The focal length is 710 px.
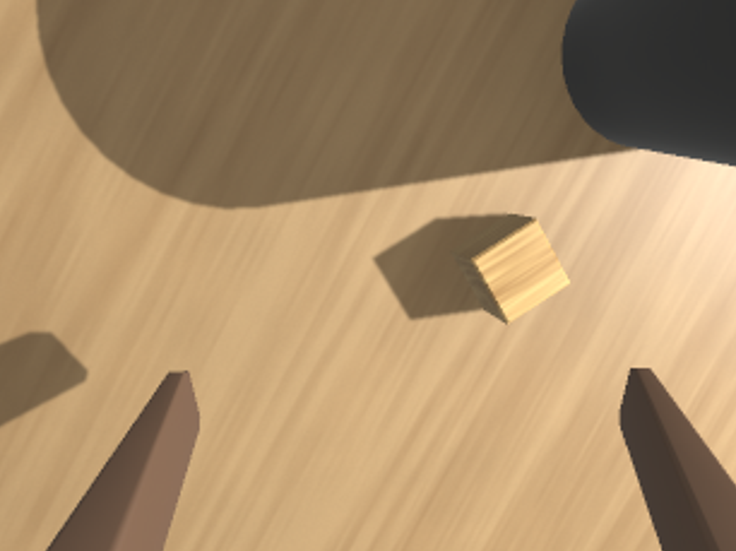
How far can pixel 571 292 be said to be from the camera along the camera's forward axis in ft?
0.716

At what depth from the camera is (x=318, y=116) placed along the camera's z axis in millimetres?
198

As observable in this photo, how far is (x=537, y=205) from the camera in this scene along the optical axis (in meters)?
0.212

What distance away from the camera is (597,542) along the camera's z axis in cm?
23.3

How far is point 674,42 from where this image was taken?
0.455ft

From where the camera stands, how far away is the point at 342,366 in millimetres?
210

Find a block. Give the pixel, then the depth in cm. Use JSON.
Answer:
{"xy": [511, 268], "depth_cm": 19.1}

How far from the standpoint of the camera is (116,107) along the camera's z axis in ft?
0.623

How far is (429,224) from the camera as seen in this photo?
0.208 metres
